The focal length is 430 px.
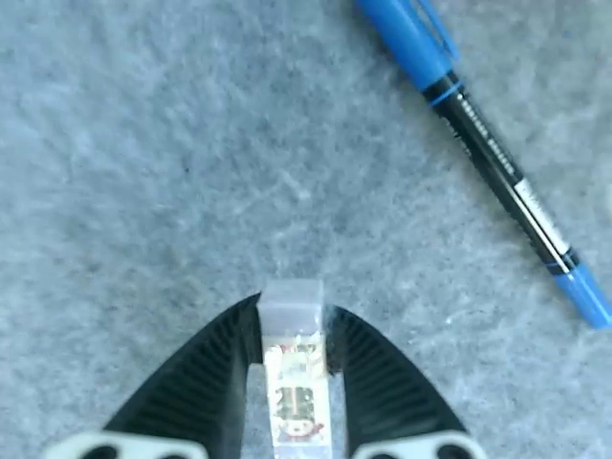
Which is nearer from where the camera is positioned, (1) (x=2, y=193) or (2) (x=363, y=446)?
(2) (x=363, y=446)

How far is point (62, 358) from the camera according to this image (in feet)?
0.492

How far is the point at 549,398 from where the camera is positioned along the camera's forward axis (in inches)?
6.16

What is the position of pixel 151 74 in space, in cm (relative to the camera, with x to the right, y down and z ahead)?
(-5.1, -4.8, 13.4)

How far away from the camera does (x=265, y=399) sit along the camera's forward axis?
0.155 m

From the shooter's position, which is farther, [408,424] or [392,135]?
[392,135]

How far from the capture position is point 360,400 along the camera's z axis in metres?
0.090

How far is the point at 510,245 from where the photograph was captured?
0.482 feet

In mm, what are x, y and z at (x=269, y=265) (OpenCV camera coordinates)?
(-16, 12, 146)

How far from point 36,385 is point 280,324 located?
0.333ft

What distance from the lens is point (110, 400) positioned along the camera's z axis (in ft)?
0.503

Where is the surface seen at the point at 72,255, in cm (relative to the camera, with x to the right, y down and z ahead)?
(-8.1, 0.9, 14.3)

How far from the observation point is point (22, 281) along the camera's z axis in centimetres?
14.4

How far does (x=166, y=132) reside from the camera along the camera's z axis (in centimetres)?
13.8

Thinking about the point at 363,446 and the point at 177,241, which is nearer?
the point at 363,446

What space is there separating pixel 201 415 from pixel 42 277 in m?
0.094

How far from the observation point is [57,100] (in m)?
0.135

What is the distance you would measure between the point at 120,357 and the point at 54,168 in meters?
0.067

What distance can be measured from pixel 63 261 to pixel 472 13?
15.3cm

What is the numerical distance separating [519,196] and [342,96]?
0.064 meters

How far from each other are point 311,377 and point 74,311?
0.087m
